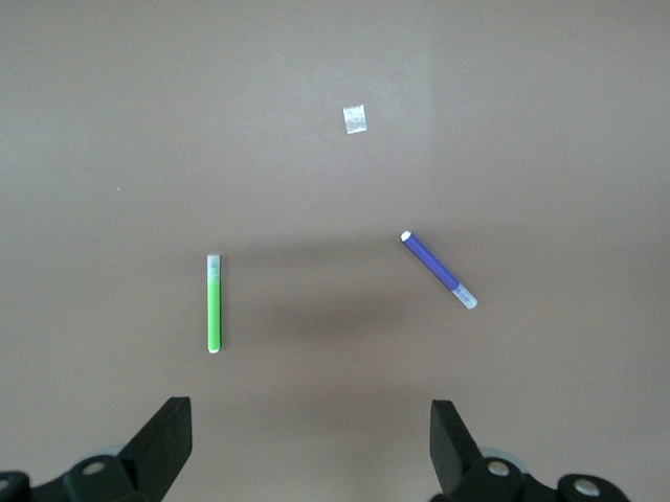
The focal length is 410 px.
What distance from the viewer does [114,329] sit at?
1.774ft

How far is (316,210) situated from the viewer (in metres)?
0.50

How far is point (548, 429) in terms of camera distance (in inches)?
22.03

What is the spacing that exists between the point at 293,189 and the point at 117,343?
31.8 cm

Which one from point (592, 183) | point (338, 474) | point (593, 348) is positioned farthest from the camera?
point (338, 474)

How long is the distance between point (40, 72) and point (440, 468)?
589mm

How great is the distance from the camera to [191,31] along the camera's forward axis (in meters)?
0.46

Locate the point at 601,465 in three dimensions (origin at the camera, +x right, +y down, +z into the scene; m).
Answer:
(0.371, 0.297, 0.568)

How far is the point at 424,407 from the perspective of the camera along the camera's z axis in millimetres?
557

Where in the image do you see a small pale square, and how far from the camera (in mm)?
(355, 120), 480 mm

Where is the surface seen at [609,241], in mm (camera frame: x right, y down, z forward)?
(341, -18, 505)

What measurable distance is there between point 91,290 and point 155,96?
26.3cm

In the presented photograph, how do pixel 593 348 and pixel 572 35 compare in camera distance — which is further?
pixel 593 348

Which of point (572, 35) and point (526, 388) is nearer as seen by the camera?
point (572, 35)

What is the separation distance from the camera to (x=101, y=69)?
18.63 inches

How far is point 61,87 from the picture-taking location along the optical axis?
0.48 m

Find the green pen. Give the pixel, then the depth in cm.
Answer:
[214,303], 52.6 cm

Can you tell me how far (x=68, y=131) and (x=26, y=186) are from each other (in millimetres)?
91

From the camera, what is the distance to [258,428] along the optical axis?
56.8 cm
